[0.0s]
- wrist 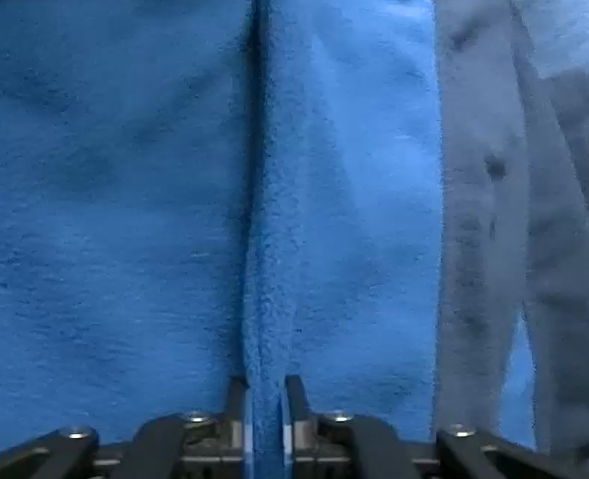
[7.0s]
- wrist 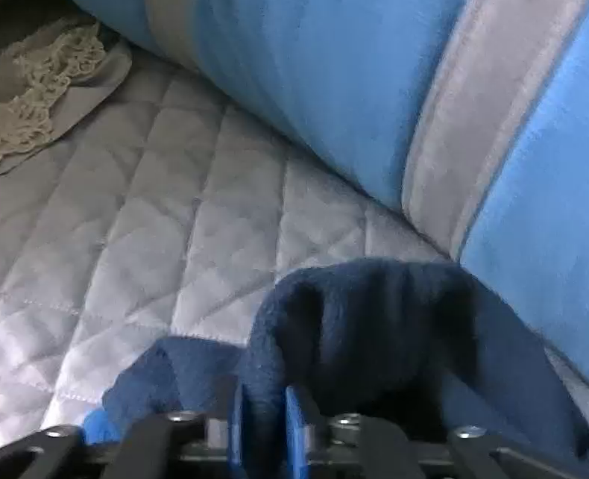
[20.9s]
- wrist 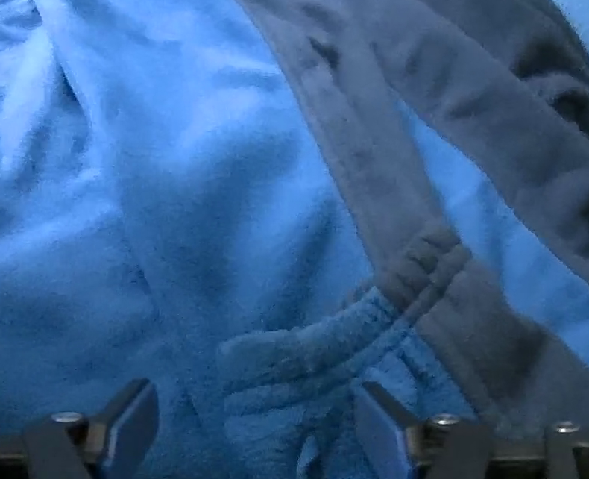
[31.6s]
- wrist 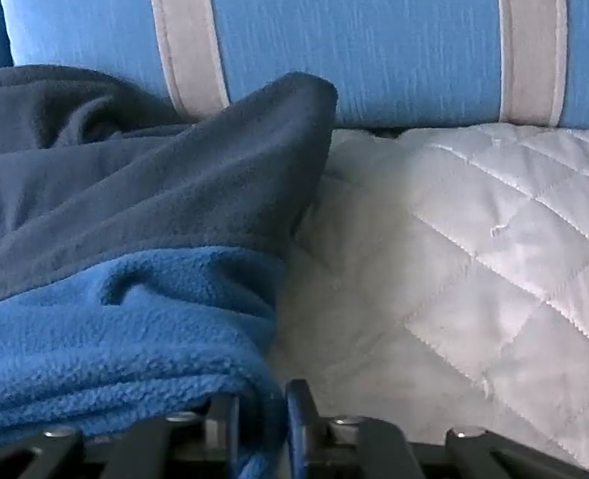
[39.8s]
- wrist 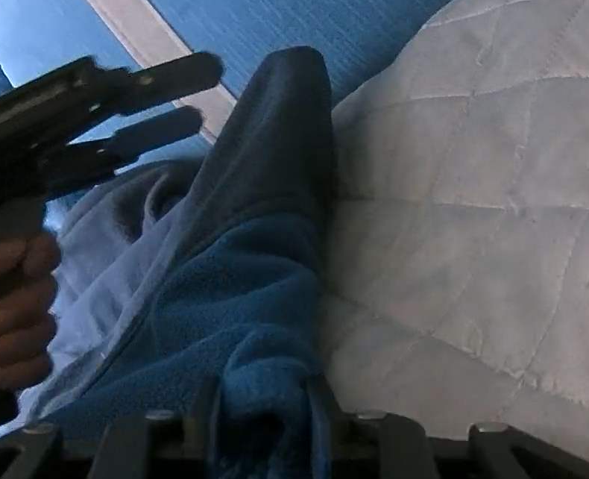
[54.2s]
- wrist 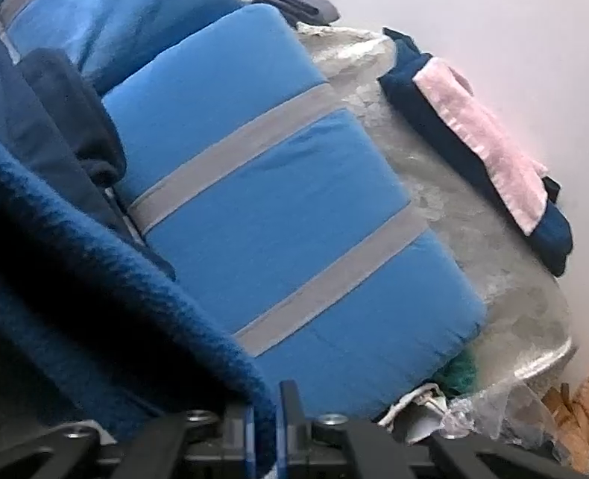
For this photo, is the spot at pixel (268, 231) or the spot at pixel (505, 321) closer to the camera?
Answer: Weighing the spot at pixel (268, 231) against the spot at pixel (505, 321) for camera distance, the nearer is the spot at pixel (268, 231).
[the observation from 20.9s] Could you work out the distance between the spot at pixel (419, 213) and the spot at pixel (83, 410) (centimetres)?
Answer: Measured in 3D, the distance from the spot at pixel (419, 213) to the spot at pixel (83, 410) is 15.2 cm.
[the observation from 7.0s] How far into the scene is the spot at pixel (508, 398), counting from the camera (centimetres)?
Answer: The spot at pixel (508, 398) appears at a camera distance of 17.5 cm.
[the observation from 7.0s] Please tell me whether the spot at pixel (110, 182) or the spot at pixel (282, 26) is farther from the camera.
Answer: Of the spot at pixel (110, 182) and the spot at pixel (282, 26), the camera is farther from the spot at pixel (110, 182).
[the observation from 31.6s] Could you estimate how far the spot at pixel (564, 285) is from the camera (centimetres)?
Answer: From the lens, the spot at pixel (564, 285) is about 22.8 cm away.
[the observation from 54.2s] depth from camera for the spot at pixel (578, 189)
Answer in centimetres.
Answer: From where the picture was taken, the spot at pixel (578, 189) is about 92.4 cm away.
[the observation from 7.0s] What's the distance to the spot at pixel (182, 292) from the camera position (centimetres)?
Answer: The spot at pixel (182, 292) appears at a camera distance of 24.6 cm.
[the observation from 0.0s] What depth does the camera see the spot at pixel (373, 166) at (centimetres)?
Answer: The distance from the camera to the spot at pixel (373, 166) is 23.1 cm.
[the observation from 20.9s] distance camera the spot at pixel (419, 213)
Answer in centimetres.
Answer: The distance between the camera and the spot at pixel (419, 213) comes out to 22.9 cm.
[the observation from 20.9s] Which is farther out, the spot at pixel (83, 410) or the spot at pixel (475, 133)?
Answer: Between the spot at pixel (83, 410) and the spot at pixel (475, 133), the object deeper in the scene is the spot at pixel (475, 133).
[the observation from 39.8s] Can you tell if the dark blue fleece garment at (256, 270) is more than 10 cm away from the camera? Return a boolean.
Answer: True
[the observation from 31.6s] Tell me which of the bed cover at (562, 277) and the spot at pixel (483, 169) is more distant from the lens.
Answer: Between the bed cover at (562, 277) and the spot at pixel (483, 169), the greater distance from the camera belongs to the spot at pixel (483, 169).
